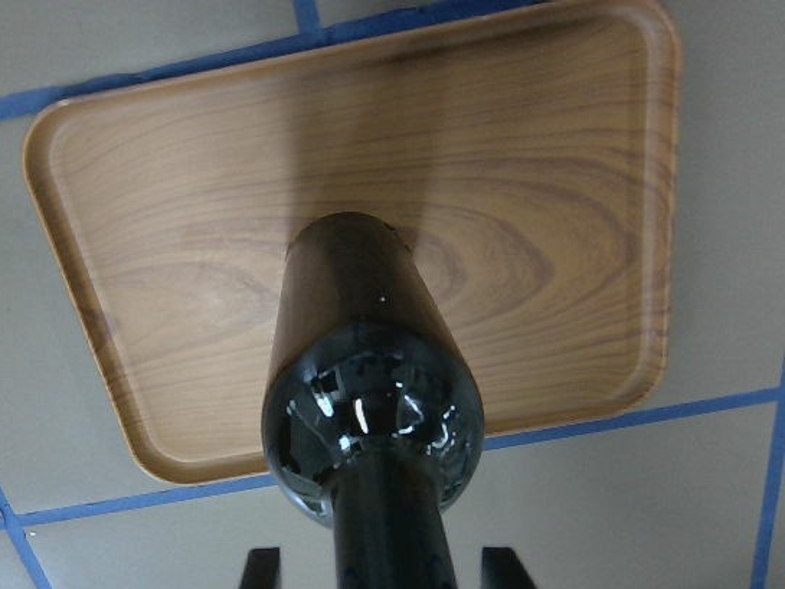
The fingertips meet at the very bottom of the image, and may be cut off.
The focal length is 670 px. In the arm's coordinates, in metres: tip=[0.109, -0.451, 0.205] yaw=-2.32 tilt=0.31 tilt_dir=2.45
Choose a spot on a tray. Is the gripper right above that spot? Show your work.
Tray: at (507, 137)
Where the gripper would land: (343, 289)
Error right in the picture ≈ 0.082 m
Error up in the picture ≈ 0.076 m
Picture right, in the arm's axes = (cos(yaw), sin(yaw)) = (cos(-2.32), sin(-2.32)) = (-0.681, -0.732)
Picture up, in the arm's axes = (-sin(yaw), cos(yaw)) = (0.732, -0.681)
Move = error right × picture right + error up × picture up = 0.082 × (-0.681, -0.732) + 0.076 × (0.732, -0.681) = (0.000, -0.112) m
Target = tip + move = (0.109, -0.451) + (0.000, -0.112) = (0.109, -0.563) m
Length of the move = √(0.000² + (-0.112)²) = 0.112 m
Lined up (within 0.02 m)? 0.112 ≥ 0.02, so no
